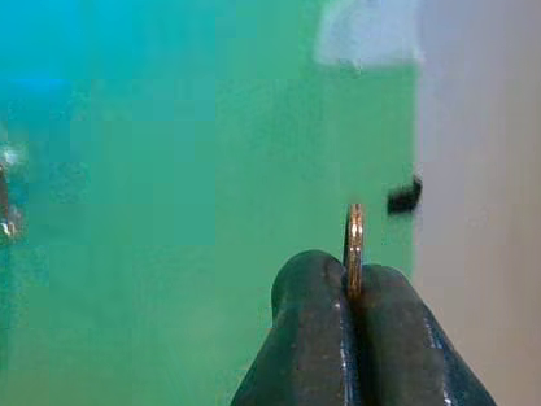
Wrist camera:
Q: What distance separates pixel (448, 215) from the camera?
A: 376 millimetres
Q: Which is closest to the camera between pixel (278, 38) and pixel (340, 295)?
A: pixel (340, 295)
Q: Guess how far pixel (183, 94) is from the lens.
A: 226 millimetres
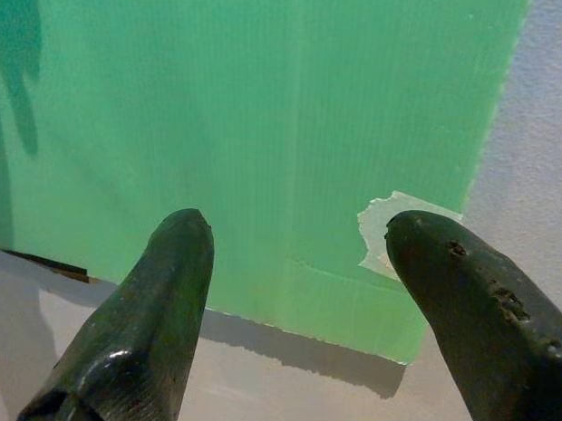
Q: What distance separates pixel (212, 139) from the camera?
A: 181 millimetres
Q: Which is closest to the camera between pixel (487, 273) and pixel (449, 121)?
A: pixel (487, 273)
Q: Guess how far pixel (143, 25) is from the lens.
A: 167 millimetres
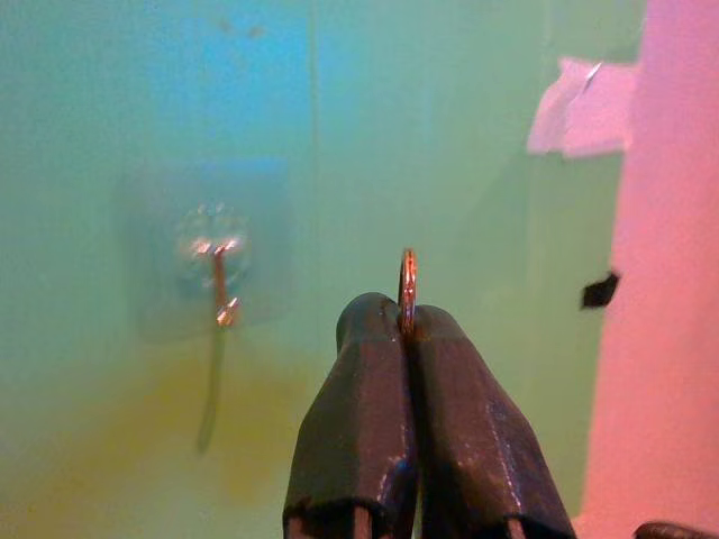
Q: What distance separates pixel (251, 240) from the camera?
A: 172 millimetres
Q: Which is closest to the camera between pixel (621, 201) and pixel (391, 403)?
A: pixel (391, 403)
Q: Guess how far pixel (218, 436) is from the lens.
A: 181 millimetres
